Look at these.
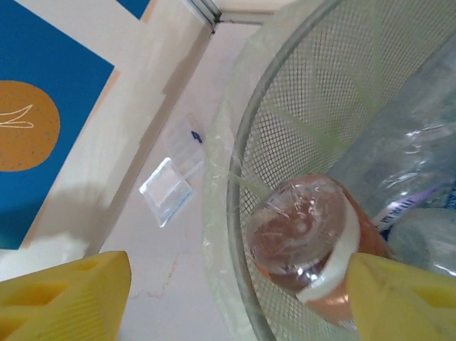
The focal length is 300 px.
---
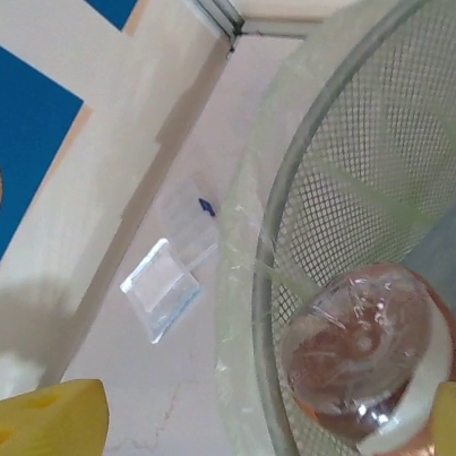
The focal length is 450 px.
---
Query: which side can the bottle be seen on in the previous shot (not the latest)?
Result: right
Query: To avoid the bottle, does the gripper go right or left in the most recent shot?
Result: left
